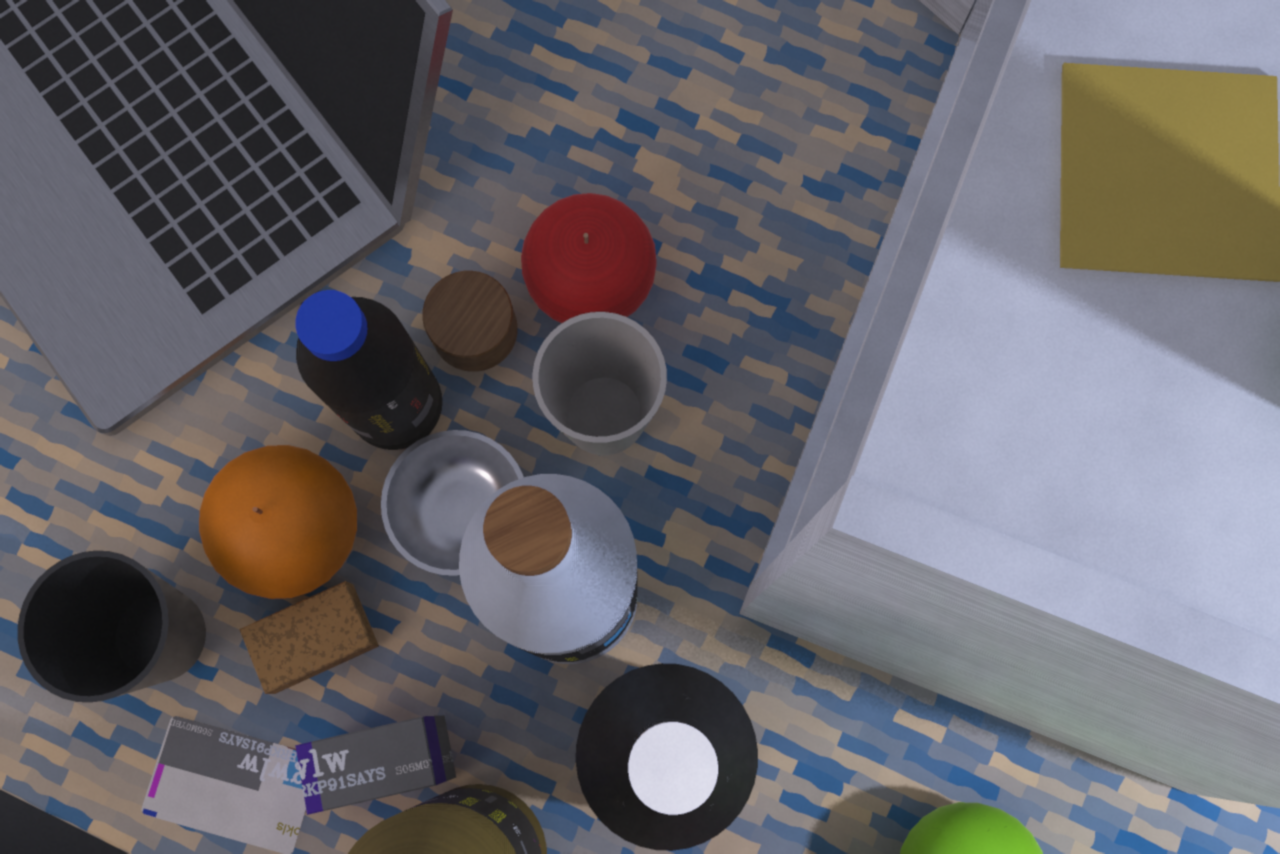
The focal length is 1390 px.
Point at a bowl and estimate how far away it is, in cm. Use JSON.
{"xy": [441, 494], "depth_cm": 78.5}
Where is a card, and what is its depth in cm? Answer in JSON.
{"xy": [227, 785], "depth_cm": 75.7}
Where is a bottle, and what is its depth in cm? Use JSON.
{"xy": [551, 568], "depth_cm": 49.3}
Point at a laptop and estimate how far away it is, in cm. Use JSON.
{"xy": [198, 173], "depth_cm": 81.2}
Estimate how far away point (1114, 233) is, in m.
0.415
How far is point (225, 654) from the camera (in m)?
0.771
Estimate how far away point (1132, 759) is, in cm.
69.9
